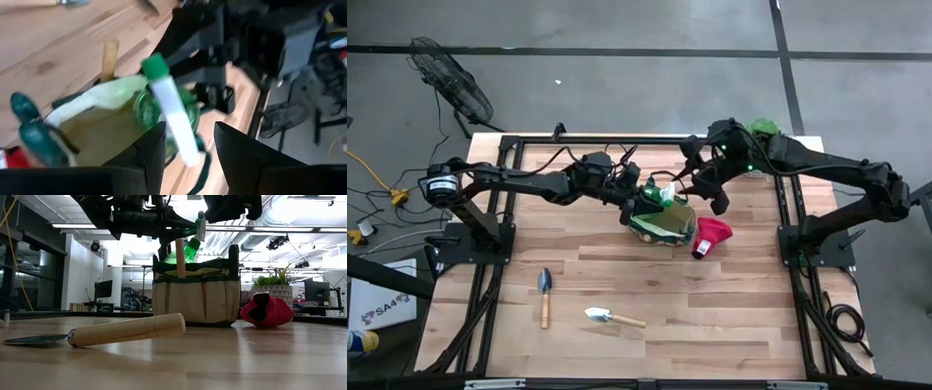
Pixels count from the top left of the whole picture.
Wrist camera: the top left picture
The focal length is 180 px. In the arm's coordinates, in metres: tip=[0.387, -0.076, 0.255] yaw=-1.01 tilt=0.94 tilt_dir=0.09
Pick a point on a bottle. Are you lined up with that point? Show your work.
Bottle: at (170, 108)
Going straight down, the gripper lands at: (178, 133)
Error right in the image ≈ -0.010 m
Error up in the image ≈ 0.014 m
Image right, in the arm's axes = (cos(yaw), sin(yaw)) = (cos(-1.01), sin(-1.01)) = (0.532, -0.847)
Image up, in the arm's axes = (-sin(yaw), cos(yaw)) = (0.847, 0.532)
Move = error right × image right + error up × image up = -0.010 × (0.532, -0.847) + 0.014 × (0.847, 0.532) = (0.007, 0.016) m
Goal = tip + move = (0.387, -0.076) + (0.007, 0.016) = (0.394, -0.060) m
Length of the move = √(0.007² + 0.016²) = 0.017 m
Lined up (within 0.02 m)? 0.017 < 0.02, so yes
